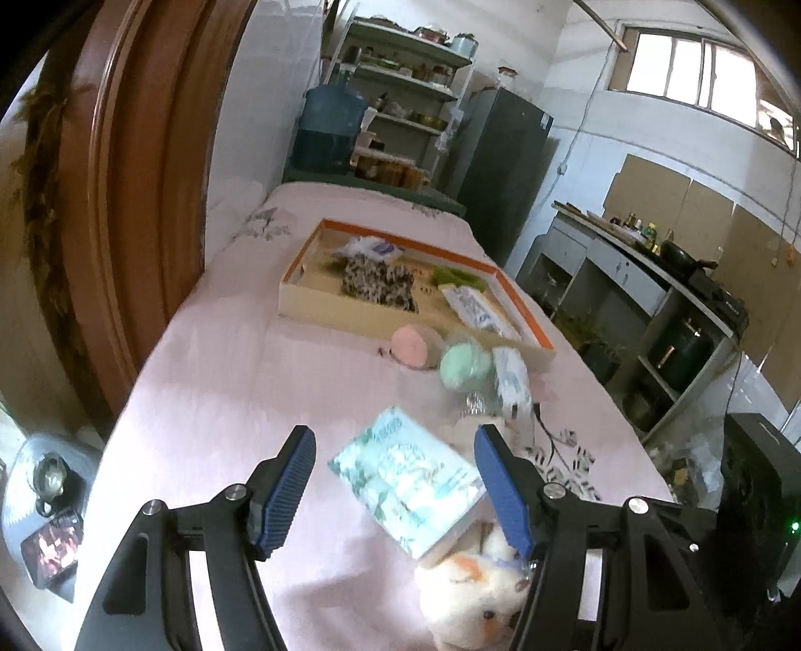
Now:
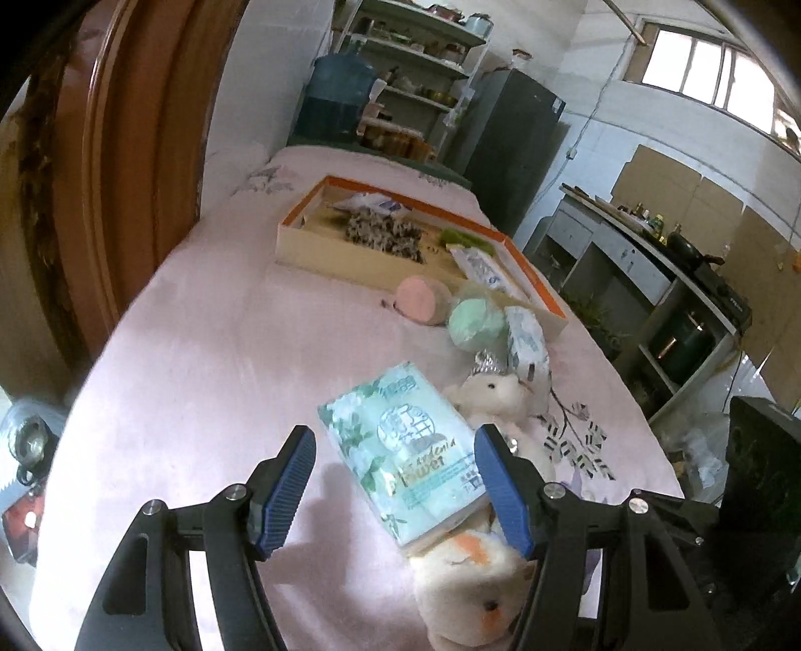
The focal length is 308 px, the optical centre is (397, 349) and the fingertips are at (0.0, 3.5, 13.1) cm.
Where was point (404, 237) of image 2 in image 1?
[397, 283]
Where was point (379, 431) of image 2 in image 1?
[379, 471]
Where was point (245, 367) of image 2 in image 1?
[259, 419]
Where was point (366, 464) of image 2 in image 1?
[374, 500]
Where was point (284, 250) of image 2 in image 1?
[286, 304]
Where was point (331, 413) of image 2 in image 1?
[338, 464]
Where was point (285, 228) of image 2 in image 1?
[285, 285]
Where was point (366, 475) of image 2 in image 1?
[376, 509]
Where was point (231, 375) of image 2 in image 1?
[247, 426]
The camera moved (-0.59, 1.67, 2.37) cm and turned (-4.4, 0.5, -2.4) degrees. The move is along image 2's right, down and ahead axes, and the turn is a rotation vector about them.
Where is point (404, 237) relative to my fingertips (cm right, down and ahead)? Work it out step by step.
Same point in image 1: (397, 283)
Lens distortion: too large to triangulate
Depth by eye ≈ 30.2 cm
Right of the camera ≈ 0.8 cm
Down from the camera ≈ -11.6 cm
Offset = (right, down, depth) - fingertips = (0.8, -11.6, 30.2) - (0.0, 3.5, 13.1) = (0.8, -15.1, 17.1) cm
Would closing now pinch that exact spot? no
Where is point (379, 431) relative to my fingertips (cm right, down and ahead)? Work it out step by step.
Same point in image 1: (379, 471)
Lens distortion: too large to triangulate
Depth by eye ≈ 12.5 cm
Right of the camera = (x - centre x) * depth / focal length = (379 - 397) * 12.5 / 308 = -0.7 cm
Down from the camera = (y - centre y) * depth / focal length = (431 - 349) * 12.5 / 308 = 3.3 cm
Offset = (right, down, depth) - fingertips = (-0.7, 3.3, 12.5) - (0.0, 3.5, 13.1) = (-0.7, -0.2, -0.6) cm
Would closing now pinch that exact spot? yes
